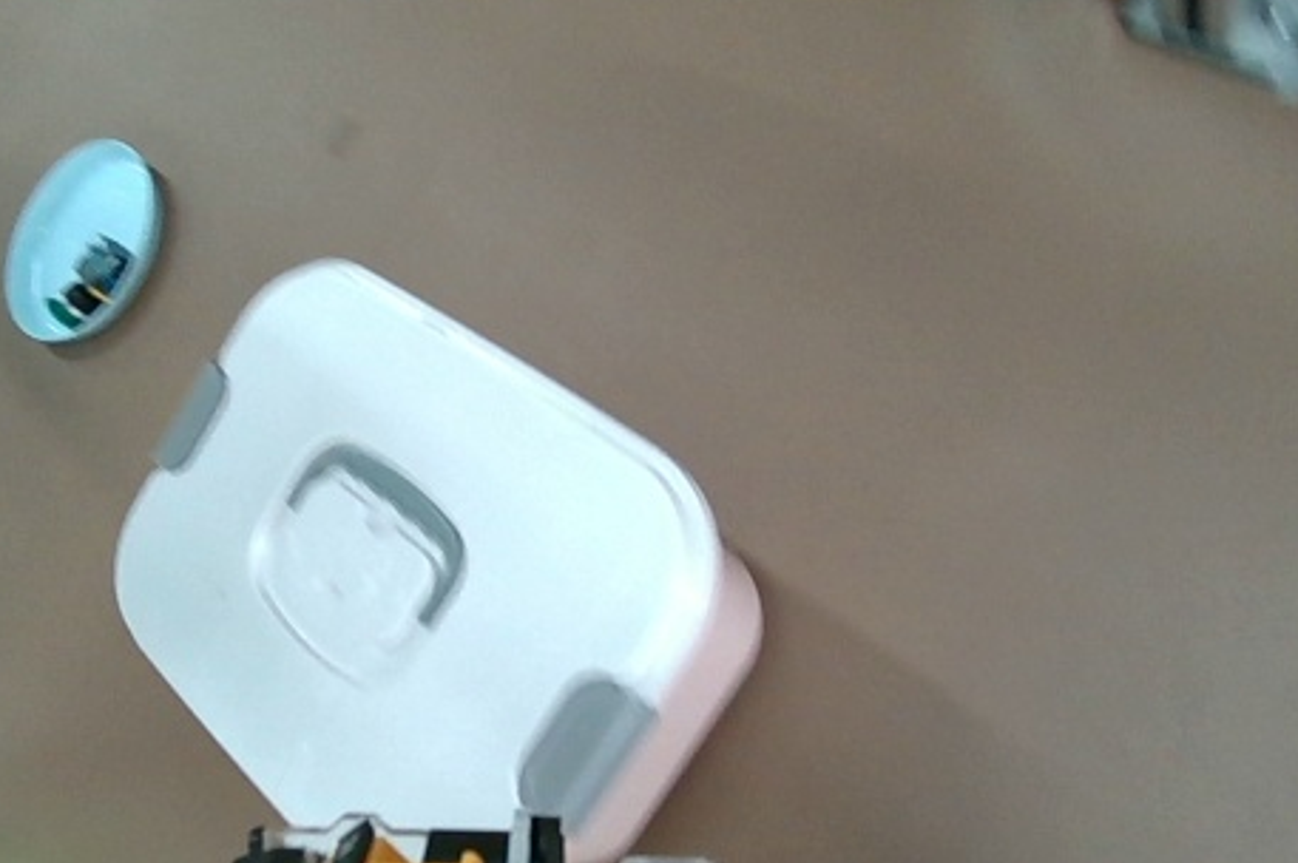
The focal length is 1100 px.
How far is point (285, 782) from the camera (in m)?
0.522
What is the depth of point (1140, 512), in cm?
50.2
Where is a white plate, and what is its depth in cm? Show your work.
Position in the image: (92, 214)
Endpoints: (37, 338), (132, 148)
Apparent span = √((132 - 37)² + (338 - 148)²) = 212 px
Actual span ≈ 18.3 cm
Distance = focal length · actual span / apparent span = 1100 · 18.3 / 212 = 95.0 cm
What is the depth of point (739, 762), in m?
0.570
